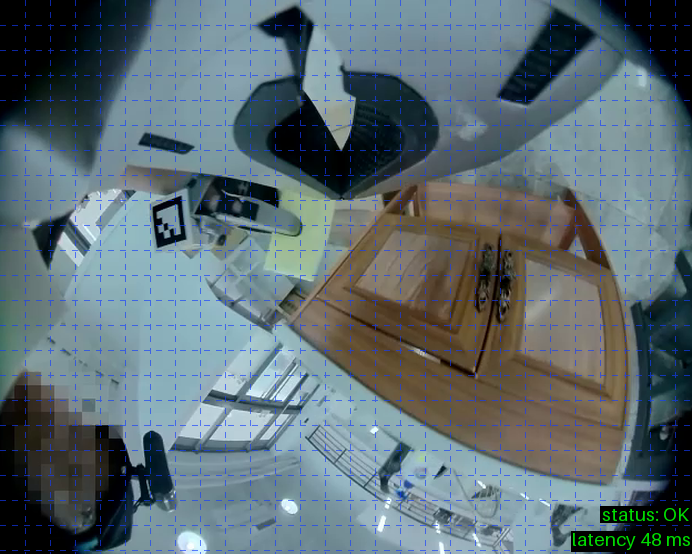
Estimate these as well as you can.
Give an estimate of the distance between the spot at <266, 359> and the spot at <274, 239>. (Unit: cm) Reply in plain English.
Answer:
In the real scene, the spot at <266, 359> and the spot at <274, 239> are separated by 356.9cm, point to point.
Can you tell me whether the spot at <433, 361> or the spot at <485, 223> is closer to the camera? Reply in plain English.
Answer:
When the spot at <433, 361> and the spot at <485, 223> are compared by distance to the camera, the closer is the spot at <433, 361>.
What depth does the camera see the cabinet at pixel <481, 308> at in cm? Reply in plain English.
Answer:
The range from the camera to the cabinet at pixel <481, 308> is 18.9cm.
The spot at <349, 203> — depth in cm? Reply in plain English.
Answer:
Looking through the camera, the spot at <349, 203> is about 73.2cm away.
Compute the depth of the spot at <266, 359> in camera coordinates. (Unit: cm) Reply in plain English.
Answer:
The range from the camera to the spot at <266, 359> is 297.4cm.
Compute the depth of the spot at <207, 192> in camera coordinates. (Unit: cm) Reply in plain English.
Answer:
From where the picture was taken, the spot at <207, 192> is about 14.5cm away.
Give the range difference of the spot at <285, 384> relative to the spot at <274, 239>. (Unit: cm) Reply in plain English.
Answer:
The difference in camera distance, the spot at <285, 384> minus the spot at <274, 239>, is 327.6cm.
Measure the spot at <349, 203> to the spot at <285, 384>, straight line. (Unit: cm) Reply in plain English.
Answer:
The distance of the spot at <349, 203> from the spot at <285, 384> is about 427.8cm.
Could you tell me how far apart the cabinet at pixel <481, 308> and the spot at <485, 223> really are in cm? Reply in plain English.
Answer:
The straight-line distance between the cabinet at pixel <481, 308> and the spot at <485, 223> is 46.4cm.
